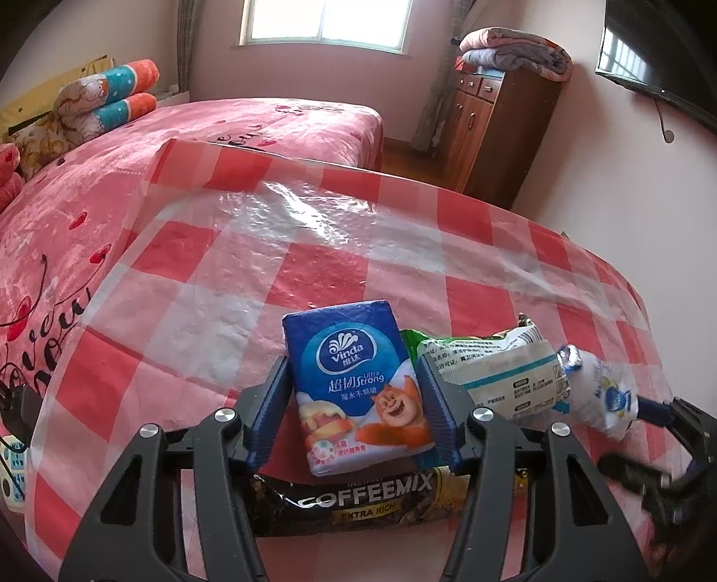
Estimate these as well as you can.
What distance is the white-and-green wrapper at [493, 372] from the camera at?
=> 110 millimeters.
Which has the lower depth value, the blue Vinda tissue pack at [359, 385] or the wooden cabinet at [493, 121]?
=> The blue Vinda tissue pack.
Which of the red-and-white checked table at [314, 251] and pixel [534, 269] is at the greater distance from the camera?
=> Pixel [534, 269].
